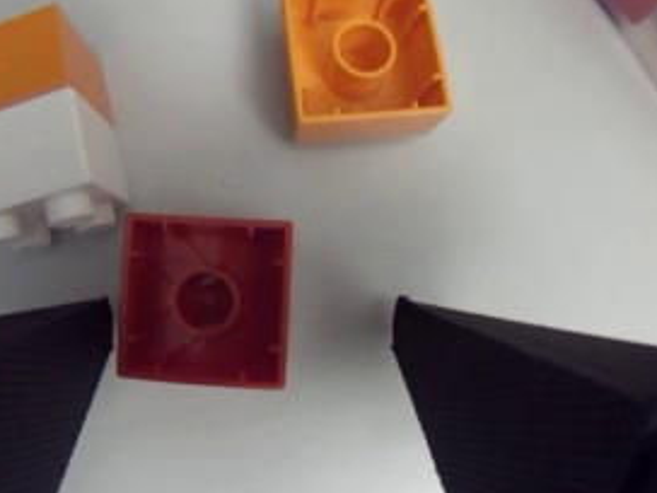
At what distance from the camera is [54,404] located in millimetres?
83

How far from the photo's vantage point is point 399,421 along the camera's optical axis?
0.12 meters

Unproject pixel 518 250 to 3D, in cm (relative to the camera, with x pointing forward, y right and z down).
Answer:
(12.9, 4.6, 0.2)

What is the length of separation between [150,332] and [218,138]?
47 millimetres

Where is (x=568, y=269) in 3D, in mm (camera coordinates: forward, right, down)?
(131, 61, 7)

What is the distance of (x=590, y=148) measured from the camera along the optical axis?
0.438ft

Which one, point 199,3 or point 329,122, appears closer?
point 329,122

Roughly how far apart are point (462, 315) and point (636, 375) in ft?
0.13

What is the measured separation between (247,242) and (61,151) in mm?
39

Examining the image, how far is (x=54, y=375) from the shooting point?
0.08 m

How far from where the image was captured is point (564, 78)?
134 millimetres

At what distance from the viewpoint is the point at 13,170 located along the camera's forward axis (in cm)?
8.8

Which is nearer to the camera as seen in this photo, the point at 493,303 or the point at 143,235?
the point at 143,235

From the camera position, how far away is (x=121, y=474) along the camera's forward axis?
11.6cm

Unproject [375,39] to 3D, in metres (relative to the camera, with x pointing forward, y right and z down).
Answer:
(0.109, 0.011, -0.043)

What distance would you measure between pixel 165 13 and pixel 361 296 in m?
0.08

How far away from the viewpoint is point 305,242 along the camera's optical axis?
124 millimetres

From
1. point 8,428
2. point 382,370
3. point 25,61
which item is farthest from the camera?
point 382,370

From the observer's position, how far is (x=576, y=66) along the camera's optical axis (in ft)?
0.44

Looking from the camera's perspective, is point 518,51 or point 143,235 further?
point 518,51

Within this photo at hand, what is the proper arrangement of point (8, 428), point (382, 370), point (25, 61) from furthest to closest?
1. point (382, 370)
2. point (25, 61)
3. point (8, 428)

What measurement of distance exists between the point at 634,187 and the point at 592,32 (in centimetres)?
4.5

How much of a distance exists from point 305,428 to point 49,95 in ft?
0.29
